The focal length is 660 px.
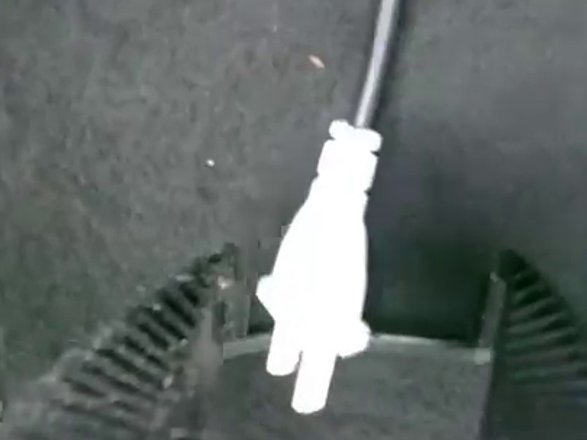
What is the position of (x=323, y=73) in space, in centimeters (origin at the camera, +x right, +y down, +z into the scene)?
(0.5, -2.6, 11.5)

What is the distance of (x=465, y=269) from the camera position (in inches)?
5.22

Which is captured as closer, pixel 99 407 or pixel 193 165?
pixel 99 407

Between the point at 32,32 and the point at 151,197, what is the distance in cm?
3.7

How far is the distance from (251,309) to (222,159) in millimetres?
32

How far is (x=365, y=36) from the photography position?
111 millimetres

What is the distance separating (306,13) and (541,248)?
6.5 cm

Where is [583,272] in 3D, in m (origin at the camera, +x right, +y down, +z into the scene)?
(0.058, 0.010, 0.132)

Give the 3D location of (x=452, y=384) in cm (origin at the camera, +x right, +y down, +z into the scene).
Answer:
(3.5, 3.6, 14.7)

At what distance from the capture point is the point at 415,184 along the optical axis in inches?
4.91

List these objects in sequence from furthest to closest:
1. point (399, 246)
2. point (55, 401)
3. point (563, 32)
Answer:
point (399, 246) → point (563, 32) → point (55, 401)

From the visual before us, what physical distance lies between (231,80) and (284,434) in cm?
8.6

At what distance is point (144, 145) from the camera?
0.12 meters

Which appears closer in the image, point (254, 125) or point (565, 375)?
point (565, 375)

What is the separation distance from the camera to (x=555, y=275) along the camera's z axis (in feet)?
0.43

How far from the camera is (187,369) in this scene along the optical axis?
98mm

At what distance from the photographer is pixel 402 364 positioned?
0.479ft

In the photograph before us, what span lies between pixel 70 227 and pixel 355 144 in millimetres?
60

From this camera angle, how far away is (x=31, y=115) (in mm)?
122

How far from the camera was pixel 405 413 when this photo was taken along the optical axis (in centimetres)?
15.2

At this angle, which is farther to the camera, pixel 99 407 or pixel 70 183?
pixel 70 183

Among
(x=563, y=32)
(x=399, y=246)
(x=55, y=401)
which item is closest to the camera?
(x=55, y=401)

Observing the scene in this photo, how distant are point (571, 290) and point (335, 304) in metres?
0.05
